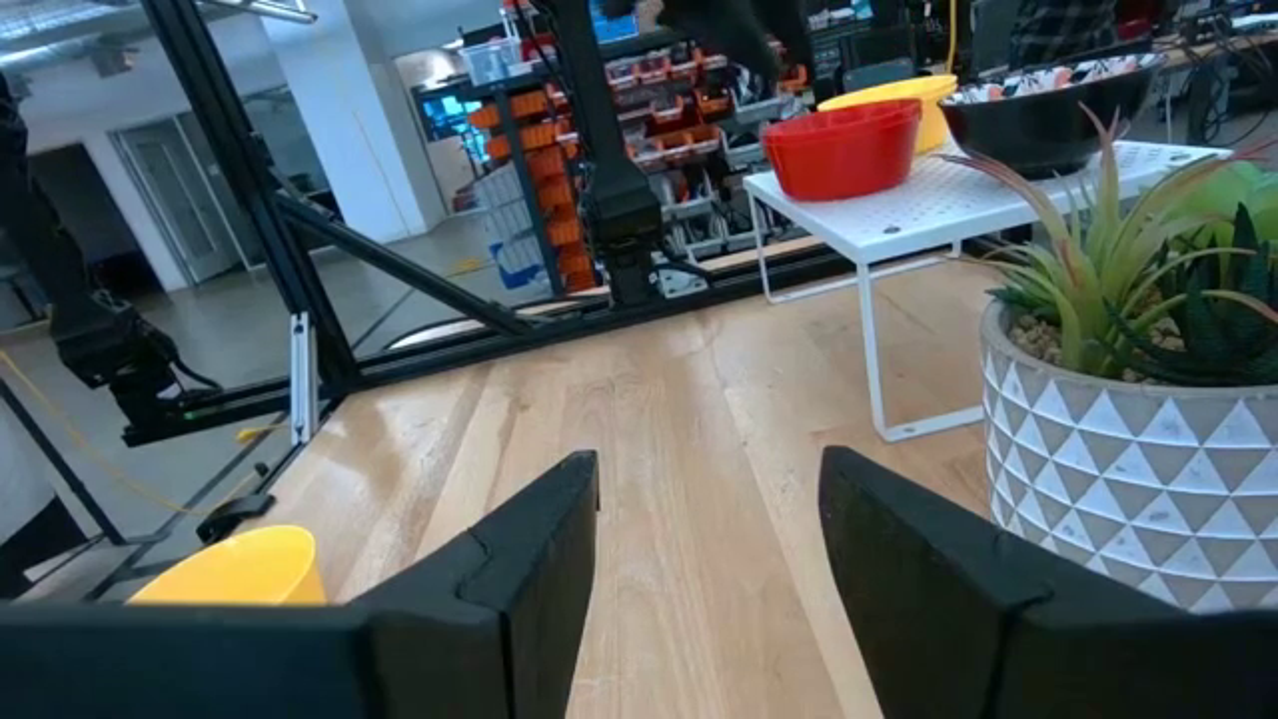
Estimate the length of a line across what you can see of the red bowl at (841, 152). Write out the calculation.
Physical span ≈ 10.1 cm
Edges: (774, 167), (913, 140)
Span in the image = √((913 - 774)² + (167 - 140)²) = 142 px
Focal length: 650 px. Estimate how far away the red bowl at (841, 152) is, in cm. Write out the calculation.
Depth = focal length · physical span / span in the image = 650 · 10.1 / 142 = 46.2 cm
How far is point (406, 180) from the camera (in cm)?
442.6
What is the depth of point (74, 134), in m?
3.924
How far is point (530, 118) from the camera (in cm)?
263.5
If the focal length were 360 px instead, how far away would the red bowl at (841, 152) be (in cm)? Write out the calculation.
Depth = focal length · physical span / span in the image = 360 · 10.1 / 142 = 25.6 cm
